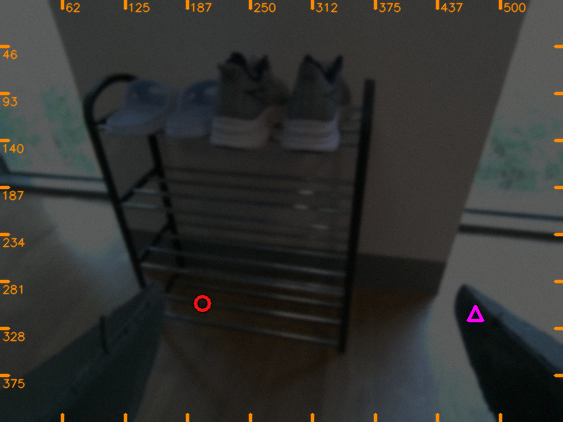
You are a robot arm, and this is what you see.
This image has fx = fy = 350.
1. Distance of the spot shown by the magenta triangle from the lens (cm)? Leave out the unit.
9.0
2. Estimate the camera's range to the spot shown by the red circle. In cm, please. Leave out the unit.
91.7
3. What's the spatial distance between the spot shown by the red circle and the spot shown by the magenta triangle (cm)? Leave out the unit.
89.1
